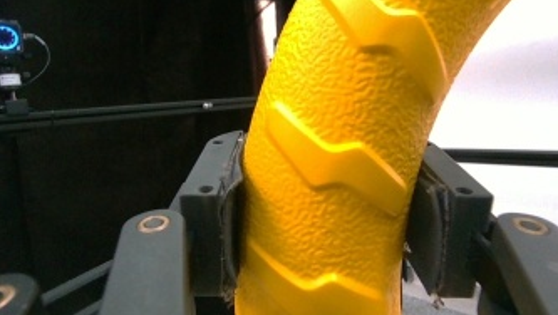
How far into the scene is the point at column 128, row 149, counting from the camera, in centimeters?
The point at column 128, row 149 sits about 112.4 centimeters away.
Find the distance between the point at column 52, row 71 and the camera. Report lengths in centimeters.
Roughly 98.3 centimeters from the viewpoint.
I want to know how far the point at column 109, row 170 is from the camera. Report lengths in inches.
Estimated at 43.4 inches.
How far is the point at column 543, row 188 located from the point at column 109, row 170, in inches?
Approximately 60.7 inches.
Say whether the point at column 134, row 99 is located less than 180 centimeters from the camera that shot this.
yes
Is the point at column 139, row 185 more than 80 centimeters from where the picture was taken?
yes
